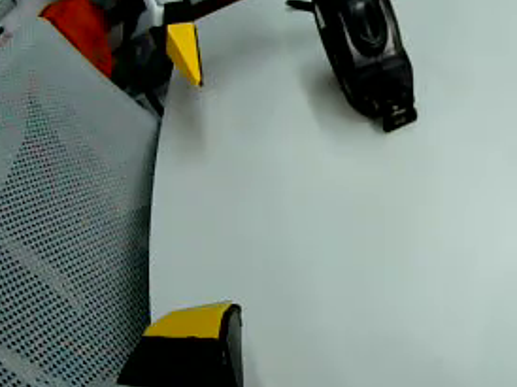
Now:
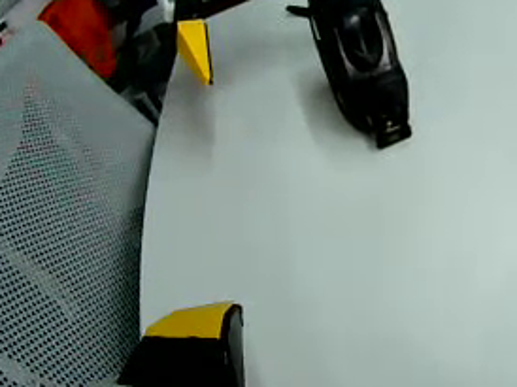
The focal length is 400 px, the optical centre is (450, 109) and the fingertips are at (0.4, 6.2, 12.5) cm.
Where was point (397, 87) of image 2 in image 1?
[402, 72]
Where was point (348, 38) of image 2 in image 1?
[353, 23]
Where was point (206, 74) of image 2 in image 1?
[196, 76]
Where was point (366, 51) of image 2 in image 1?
[372, 36]
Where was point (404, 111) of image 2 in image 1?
[409, 95]
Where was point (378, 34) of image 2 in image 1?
[382, 20]
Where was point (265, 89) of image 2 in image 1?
[265, 82]
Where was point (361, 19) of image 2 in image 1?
[366, 5]
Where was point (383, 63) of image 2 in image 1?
[388, 48]
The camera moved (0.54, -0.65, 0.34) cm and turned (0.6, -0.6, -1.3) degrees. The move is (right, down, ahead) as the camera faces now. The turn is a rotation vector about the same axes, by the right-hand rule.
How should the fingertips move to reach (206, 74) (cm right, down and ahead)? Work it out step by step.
Match in image 1: (196, 76)
Lens distortion: too large to triangulate
Estimated depth: about 25.8 cm
Right of the camera: about -18.2 cm
Down from the camera: about -2.6 cm
Offset = (right, down, depth) - fingertips = (-18.2, -2.6, 25.8) - (0.4, 6.2, 12.5) = (-18.6, -8.8, 13.3) cm
If I closed now, would that point be between the fingertips? no
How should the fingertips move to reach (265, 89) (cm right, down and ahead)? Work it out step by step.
Match in image 1: (265, 82)
Lens distortion: too large to triangulate
Estimated depth: about 31.2 cm
Right of the camera: about -15.7 cm
Down from the camera: about -1.7 cm
Offset = (right, down, depth) - fingertips = (-15.7, -1.7, 31.2) - (0.4, 6.2, 12.5) = (-16.1, -7.9, 18.7) cm
If I closed now, would that point be between the fingertips? no
